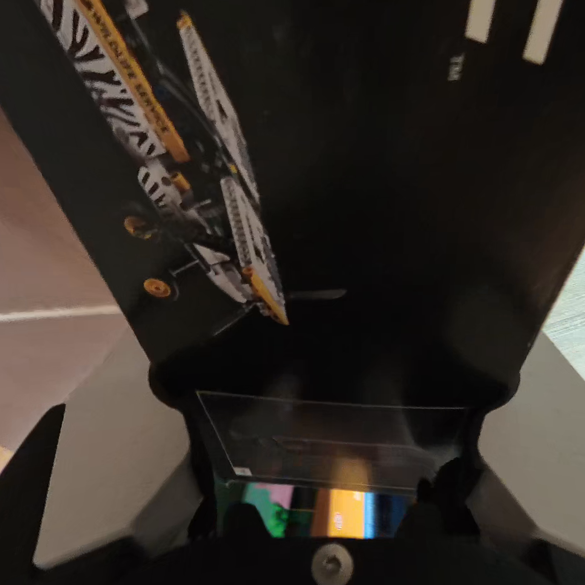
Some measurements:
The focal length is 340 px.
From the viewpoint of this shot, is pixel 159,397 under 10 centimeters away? yep
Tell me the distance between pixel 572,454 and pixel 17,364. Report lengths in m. 0.433 meters
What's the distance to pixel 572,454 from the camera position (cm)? 5.9 centimeters
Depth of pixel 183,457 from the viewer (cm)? 6.8 centimeters
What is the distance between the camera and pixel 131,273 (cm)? 7.2 centimeters
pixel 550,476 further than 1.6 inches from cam yep
